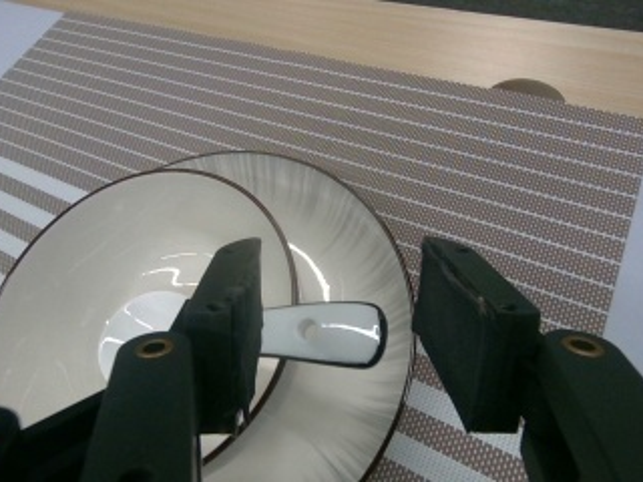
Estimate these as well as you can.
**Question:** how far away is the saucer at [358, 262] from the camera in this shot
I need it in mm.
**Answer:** ~203 mm

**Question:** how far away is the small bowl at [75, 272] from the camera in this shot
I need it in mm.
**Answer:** ~177 mm

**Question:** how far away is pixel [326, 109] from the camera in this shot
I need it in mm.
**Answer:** ~275 mm

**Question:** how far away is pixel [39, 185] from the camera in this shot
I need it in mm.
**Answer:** ~279 mm

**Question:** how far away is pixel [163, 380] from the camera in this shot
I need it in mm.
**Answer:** ~60 mm

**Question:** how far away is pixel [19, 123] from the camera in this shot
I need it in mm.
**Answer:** ~313 mm

